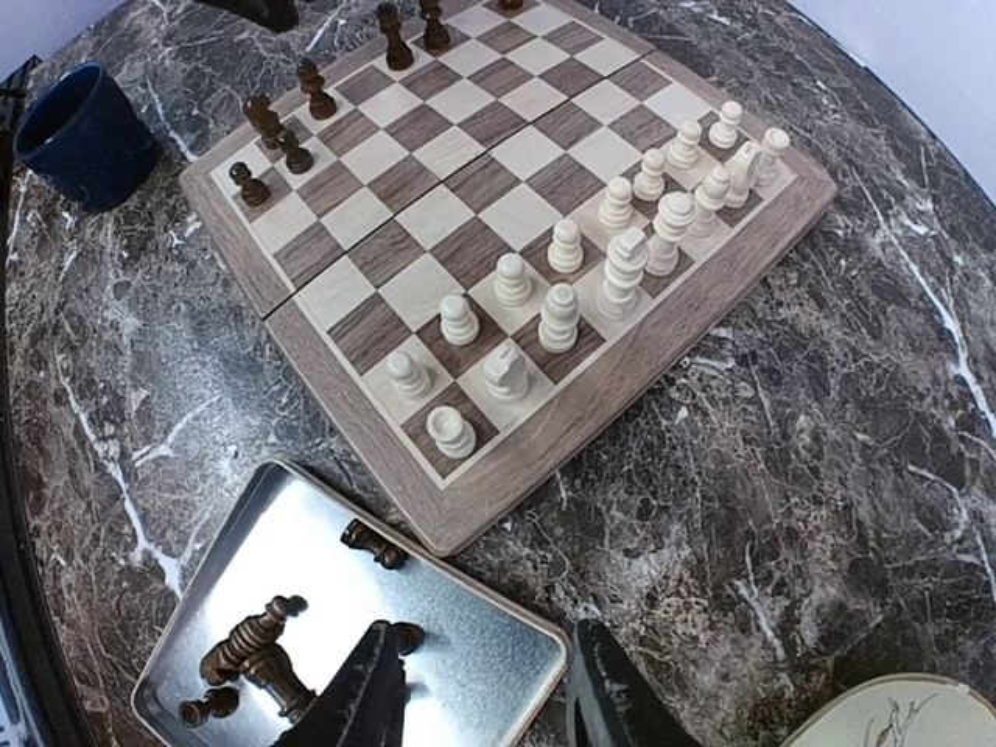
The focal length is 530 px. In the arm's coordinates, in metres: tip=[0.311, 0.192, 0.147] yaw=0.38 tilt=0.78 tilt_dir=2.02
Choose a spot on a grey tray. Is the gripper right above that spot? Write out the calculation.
Grey tray: at (489, 662)
Spot straight below the gripper: (508, 596)
Gap right in the picture ≈ -0.009 m
Gap up in the picture ≈ -0.032 m
Picture right, in the arm's axes = (cos(yaw), sin(yaw)) = (cos(0.38), sin(0.38)) = (0.929, 0.371)
Picture up, in the arm's axes = (-sin(yaw), cos(yaw)) = (-0.371, 0.929)
Move = gap right · picture right + gap up · picture up = -0.009 · (0.929, 0.371) + (-0.032) · (-0.371, 0.929) = (0.004, -0.033) m
New position = tip + move = (0.311, 0.192) + (0.004, -0.033) = (0.315, 0.159) m
Distance to move = √(0.004² + (-0.033)²) = 0.033 m
Lined up (within 0.02 m)? 0.033 ≥ 0.02, so no
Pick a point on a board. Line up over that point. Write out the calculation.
Board: at (452, 159)
Spot straight below the gripper: (508, 596)
Gap right in the picture ≈ -0.025 m
Gap up in the picture ≈ 0.213 m
Picture right, in the arm's axes = (cos(yaw), sin(yaw)) = (cos(0.38), sin(0.38)) = (0.929, 0.371)
Picture up, in the arm's axes = (-sin(yaw), cos(yaw)) = (-0.371, 0.929)
Move = gap right · picture right + gap up · picture up = -0.025 · (0.929, 0.371) + 0.213 · (-0.371, 0.929) = (-0.102, 0.189) m
New position = tip + move = (0.311, 0.192) + (-0.102, 0.189) = (0.209, 0.381) m
Distance to move = √((-0.102)² + 0.189²) = 0.215 m
Lined up before moving (within 0.02 m)? 0.215 ≥ 0.02, so no
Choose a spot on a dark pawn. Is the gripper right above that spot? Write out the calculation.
Dark pawn: at (254, 193)
Spot straight below the gripper: (508, 596)
Gap right in the picture ≈ -0.135 m
Gap up in the picture ≈ 0.201 m
Picture right, in the arm's axes = (cos(yaw), sin(yaw)) = (cos(0.38), sin(0.38)) = (0.929, 0.371)
Picture up, in the arm's axes = (-sin(yaw), cos(yaw)) = (-0.371, 0.929)
Move = gap right · picture right + gap up · picture up = -0.135 · (0.929, 0.371) + 0.201 · (-0.371, 0.929) = (-0.200, 0.137) m
New position = tip + move = (0.311, 0.192) + (-0.200, 0.137) = (0.111, 0.329) m
Distance to move = √((-0.200)² + 0.137²) = 0.242 m
Lined up (within 0.02 m)? 0.242 ≥ 0.02, so no
